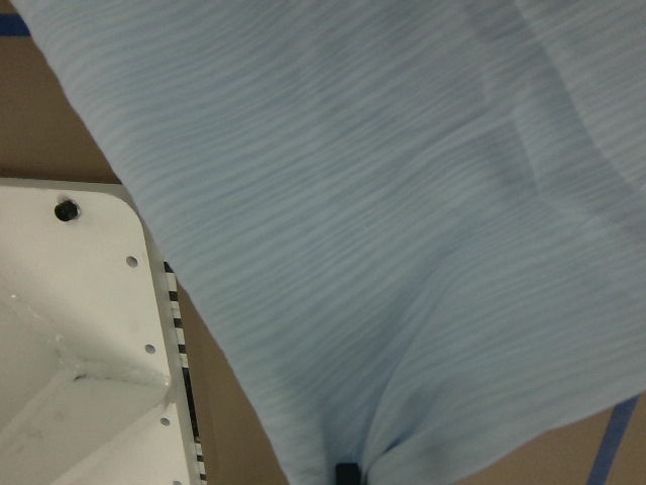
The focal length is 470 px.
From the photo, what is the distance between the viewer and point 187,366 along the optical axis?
29.3 centimetres

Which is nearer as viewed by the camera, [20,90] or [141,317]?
[20,90]

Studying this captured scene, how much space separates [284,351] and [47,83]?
6.95 inches

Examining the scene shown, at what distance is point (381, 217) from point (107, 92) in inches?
4.55

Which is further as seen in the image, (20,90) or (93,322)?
(93,322)

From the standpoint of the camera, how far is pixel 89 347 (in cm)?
29.4

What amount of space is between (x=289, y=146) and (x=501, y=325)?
0.109 meters

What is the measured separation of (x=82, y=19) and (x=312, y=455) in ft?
0.584

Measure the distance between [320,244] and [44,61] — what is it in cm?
16.3

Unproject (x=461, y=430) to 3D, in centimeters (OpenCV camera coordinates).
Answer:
(4.8, 6.6, 16.1)

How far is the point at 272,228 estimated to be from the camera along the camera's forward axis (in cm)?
18.2

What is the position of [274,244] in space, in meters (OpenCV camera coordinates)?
(-0.020, 0.001, 0.181)

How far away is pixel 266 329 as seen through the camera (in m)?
0.173

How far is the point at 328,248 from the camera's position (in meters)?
0.181

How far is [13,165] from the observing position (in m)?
0.248

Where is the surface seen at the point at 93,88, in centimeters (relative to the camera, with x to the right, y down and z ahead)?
(-8.8, -5.8, 17.8)

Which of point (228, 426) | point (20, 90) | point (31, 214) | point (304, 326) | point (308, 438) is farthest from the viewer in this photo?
point (228, 426)

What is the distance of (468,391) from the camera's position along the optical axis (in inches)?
6.65

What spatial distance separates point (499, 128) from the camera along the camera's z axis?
0.190 metres

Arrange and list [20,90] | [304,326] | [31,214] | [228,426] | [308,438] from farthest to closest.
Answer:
[228,426] > [31,214] > [20,90] > [304,326] > [308,438]

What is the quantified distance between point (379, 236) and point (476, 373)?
6.2 centimetres

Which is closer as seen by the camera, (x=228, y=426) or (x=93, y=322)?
(x=93, y=322)

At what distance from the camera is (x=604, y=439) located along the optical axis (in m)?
0.264
